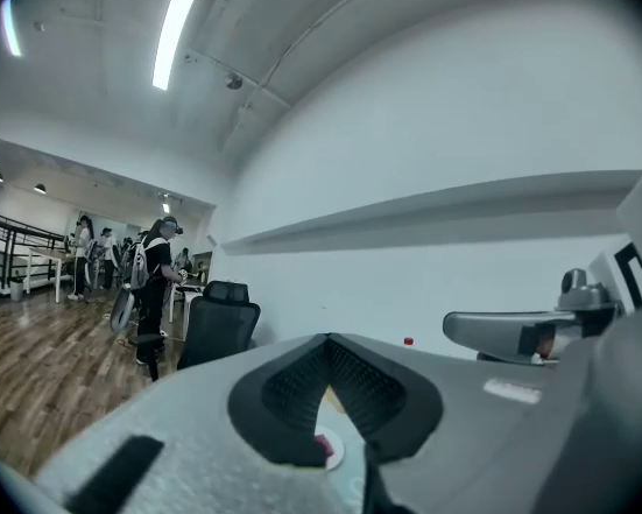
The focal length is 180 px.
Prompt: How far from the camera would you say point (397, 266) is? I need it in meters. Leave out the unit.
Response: 0.754

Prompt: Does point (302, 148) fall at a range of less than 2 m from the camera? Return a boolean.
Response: true

